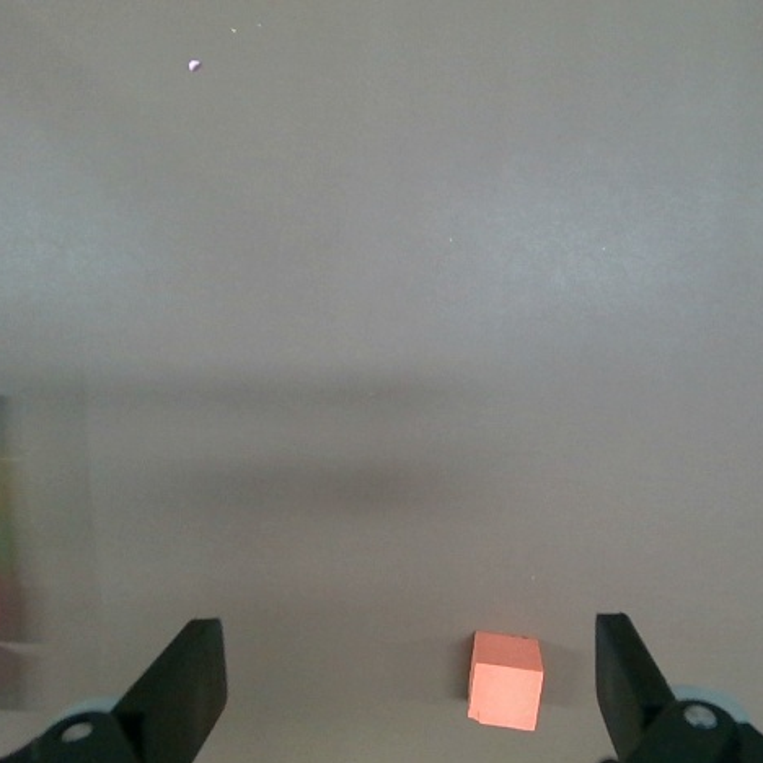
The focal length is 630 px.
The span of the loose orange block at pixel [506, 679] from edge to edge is 0.066 metres.
